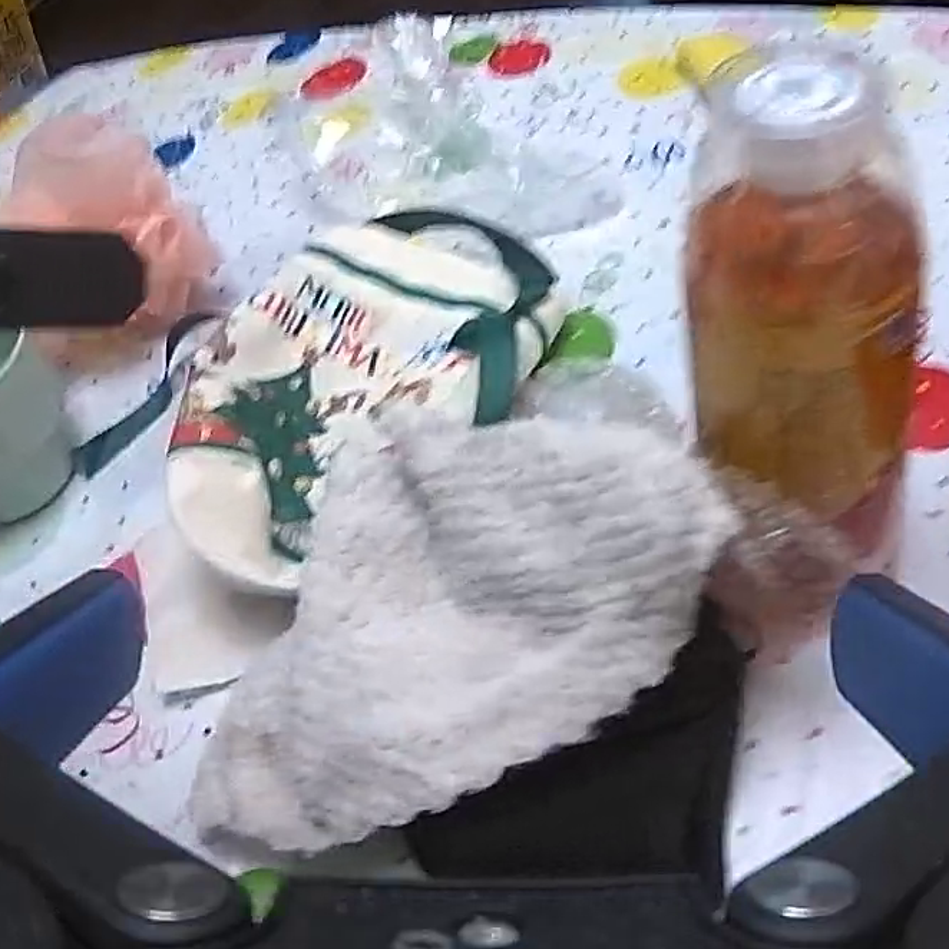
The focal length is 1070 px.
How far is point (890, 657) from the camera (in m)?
0.120
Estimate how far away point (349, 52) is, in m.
0.702
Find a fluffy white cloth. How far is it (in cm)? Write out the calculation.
Location: (502, 582)
Edges: (390, 824), (567, 423)
Size in the image = √((567 - 390)² + (824 - 423)²) = 438 px
True size ≈ 12.3 cm
Depth = focal length · true size / size in the image = 1070 · 12.3 / 438 = 30.0 cm
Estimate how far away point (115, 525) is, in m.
0.422
